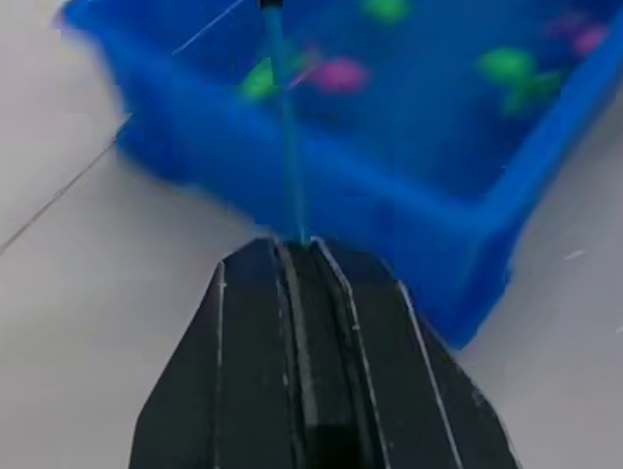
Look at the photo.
1. Depth check: is the spot at pixel 497,204 in front of the spot at pixel 613,240 from the camera's point of view? Format: JSON
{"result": true}
2. Taking depth into account, what's the distance between the spot at pixel 196,39 and the spot at pixel 217,377? (Unit: cm) Format: JSON
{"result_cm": 28.5}
3. Range to the spot at pixel 512,259? (Unit: cm) Format: JSON
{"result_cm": 26.8}
4. How far is the spot at pixel 512,259 away from the spot at pixel 497,204? (Unit: cm) Format: JSON
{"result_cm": 8.5}
5. What distance separates the spot at pixel 217,377 from the camera? (Unit: cm) Format: JSON
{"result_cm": 6.3}
6. Which object, the spot at pixel 405,341 or the spot at pixel 196,39, has more distance to the camera? Format: JSON
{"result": "spot at pixel 196,39"}
7. What's the distance to the spot at pixel 222,219 from the camera position? (Unit: cm) Format: JSON
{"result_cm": 29.2}
